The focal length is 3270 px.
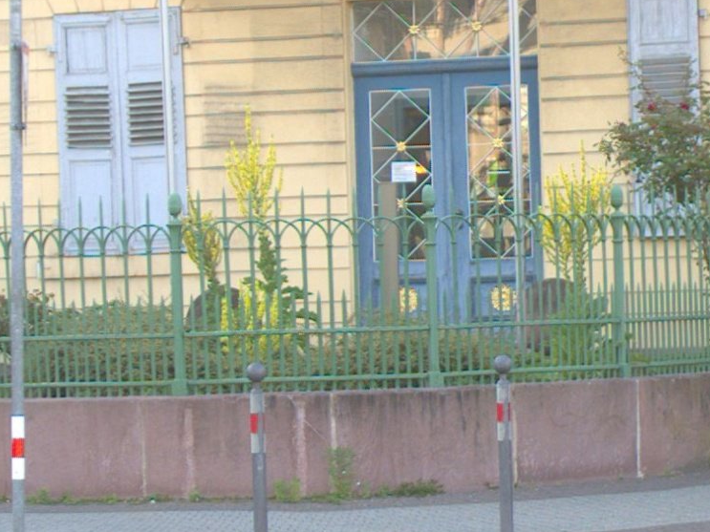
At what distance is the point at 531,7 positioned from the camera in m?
28.5

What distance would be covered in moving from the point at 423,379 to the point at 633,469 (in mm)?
1446

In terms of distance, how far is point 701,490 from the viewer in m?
19.9

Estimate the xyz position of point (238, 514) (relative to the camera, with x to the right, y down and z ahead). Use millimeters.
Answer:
(-668, 1419, 18792)

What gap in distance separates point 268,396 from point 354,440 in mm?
583

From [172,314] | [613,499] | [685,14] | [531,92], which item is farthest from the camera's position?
[531,92]

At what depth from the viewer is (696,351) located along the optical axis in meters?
21.6

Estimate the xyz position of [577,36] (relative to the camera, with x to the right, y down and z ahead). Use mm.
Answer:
(1791, -1839, 26485)

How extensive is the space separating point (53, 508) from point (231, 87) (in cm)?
850

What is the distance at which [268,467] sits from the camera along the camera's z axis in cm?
1988

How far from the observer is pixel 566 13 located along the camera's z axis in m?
26.5

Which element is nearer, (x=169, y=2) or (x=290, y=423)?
(x=290, y=423)

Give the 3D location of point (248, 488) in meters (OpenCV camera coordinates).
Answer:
(-0.65, 1.34, 19.87)

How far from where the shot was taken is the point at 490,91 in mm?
26924

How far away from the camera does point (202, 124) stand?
79.4ft

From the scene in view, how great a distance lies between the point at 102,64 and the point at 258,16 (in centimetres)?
140

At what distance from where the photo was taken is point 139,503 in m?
19.6

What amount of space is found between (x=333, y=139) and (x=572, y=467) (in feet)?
23.9

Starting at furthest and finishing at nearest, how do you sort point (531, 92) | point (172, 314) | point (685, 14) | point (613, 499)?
point (531, 92) > point (685, 14) > point (172, 314) > point (613, 499)

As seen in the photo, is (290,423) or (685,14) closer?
(290,423)

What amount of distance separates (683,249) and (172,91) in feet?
14.9

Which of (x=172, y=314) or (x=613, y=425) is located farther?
(x=172, y=314)

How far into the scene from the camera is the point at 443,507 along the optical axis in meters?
18.9
